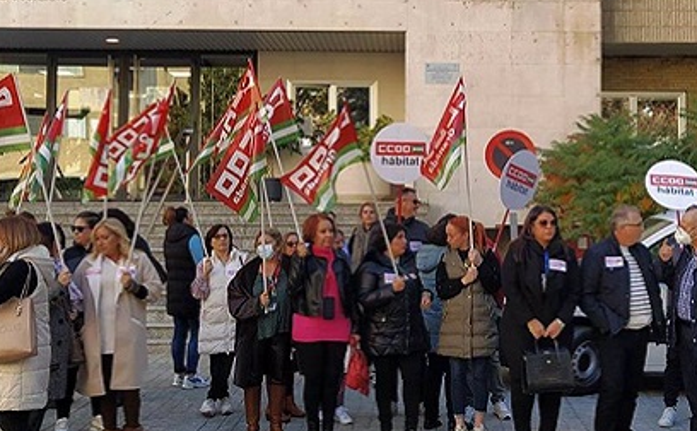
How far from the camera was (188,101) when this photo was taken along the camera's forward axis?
22585 millimetres

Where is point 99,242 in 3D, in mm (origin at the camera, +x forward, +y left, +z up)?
(8459, 1864, -197)

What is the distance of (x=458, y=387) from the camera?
8982 mm

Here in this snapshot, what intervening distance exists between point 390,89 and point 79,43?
6.15 meters

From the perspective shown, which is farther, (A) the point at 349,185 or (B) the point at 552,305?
(A) the point at 349,185

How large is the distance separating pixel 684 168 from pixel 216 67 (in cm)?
1323

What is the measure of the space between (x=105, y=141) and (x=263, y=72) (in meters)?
13.0

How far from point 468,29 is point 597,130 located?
3682 millimetres

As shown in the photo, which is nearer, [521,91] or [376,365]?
[376,365]

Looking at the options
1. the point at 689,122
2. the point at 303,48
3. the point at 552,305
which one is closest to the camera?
the point at 552,305

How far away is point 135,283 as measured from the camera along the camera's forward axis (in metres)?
8.40

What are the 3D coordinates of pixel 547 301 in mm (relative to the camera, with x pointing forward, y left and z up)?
(8215, -1448, -626)

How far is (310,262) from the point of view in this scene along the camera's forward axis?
8859 mm

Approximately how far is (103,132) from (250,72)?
138 centimetres

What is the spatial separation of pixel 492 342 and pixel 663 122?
12951 mm

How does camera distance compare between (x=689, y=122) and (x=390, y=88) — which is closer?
(x=689, y=122)

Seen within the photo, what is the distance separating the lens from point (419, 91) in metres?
19.9

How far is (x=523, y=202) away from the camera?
948 centimetres

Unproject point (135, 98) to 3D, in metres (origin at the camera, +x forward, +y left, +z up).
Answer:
(22.62, 4.29, 2.36)

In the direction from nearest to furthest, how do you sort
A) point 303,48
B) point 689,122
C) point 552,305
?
point 552,305 < point 689,122 < point 303,48

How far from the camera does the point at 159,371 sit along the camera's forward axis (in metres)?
13.0

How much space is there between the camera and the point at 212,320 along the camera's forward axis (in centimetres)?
1036

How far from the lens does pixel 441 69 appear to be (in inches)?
782
